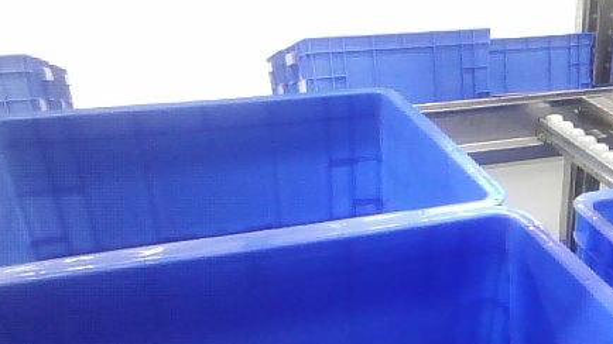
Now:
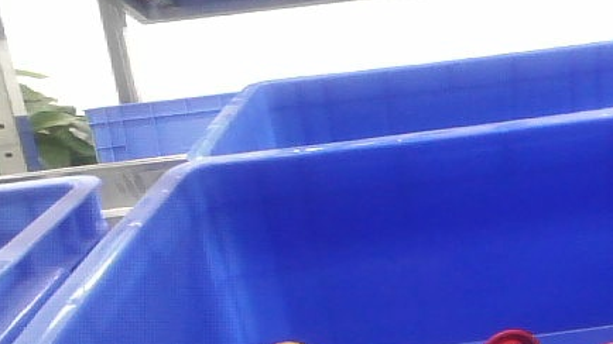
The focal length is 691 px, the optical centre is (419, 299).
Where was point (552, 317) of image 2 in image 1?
out of view
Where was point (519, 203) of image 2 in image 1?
[269, 307]
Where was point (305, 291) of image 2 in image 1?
out of view
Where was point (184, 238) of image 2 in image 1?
out of view
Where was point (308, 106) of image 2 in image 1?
[48, 145]
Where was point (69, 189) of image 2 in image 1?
out of view
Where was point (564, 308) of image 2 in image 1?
out of view
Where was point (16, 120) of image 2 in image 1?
out of view
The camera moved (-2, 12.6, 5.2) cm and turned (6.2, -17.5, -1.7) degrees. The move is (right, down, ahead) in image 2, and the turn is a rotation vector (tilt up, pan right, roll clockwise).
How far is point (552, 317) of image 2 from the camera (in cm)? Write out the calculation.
Match in image 1: out of view, so can't triangulate
Estimated depth ~ 50.9 cm
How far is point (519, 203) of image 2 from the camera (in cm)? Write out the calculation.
Match in image 1: (269, 307)
Lens distortion: small
Without the rotation = (269, 307) rotated by (-6.2, 17.5, 1.7) degrees = (481, 381)
Disparity in y = 381 - 203 = 178 px
Pixels from centre = 381 - 299 = 82 px
Depth = (focal length * move down - pixels from centre * move ahead) / disparity = (691 * 12.6 - 82 * 5.2) / 178 = (8706.6 - 426.4) / 178 = 8280.2 / 178 = 46.5 cm
